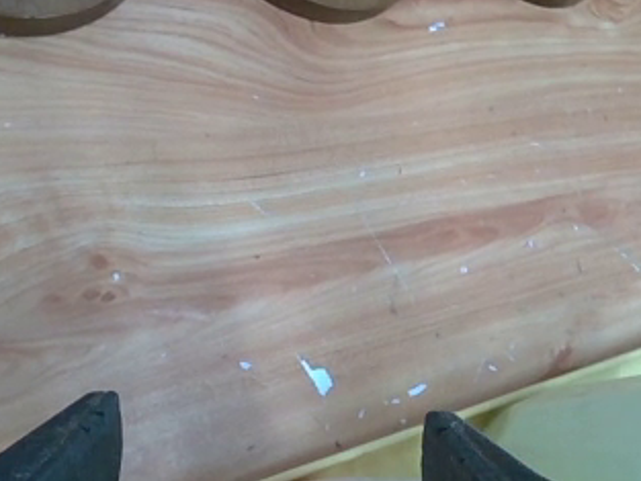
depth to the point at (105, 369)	9 in
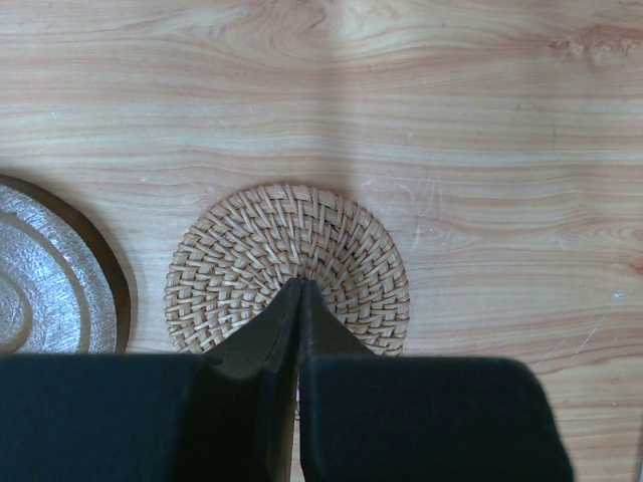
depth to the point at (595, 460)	7 in
